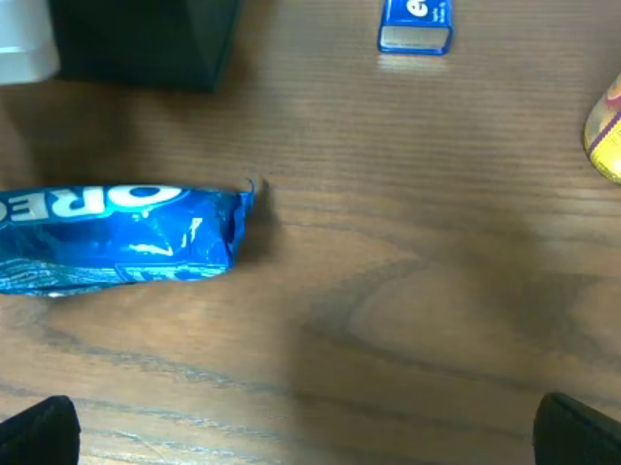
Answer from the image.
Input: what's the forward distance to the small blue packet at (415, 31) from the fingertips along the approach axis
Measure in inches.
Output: roughly 8 inches
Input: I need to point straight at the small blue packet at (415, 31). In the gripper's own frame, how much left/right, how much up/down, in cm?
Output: right: 6 centimetres, then up: 8 centimetres
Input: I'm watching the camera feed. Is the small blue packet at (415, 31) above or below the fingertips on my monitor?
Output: above
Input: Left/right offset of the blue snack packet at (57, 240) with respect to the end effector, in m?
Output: left: 0.10 metres
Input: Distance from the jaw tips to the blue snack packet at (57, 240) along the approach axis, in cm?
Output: roughly 10 centimetres
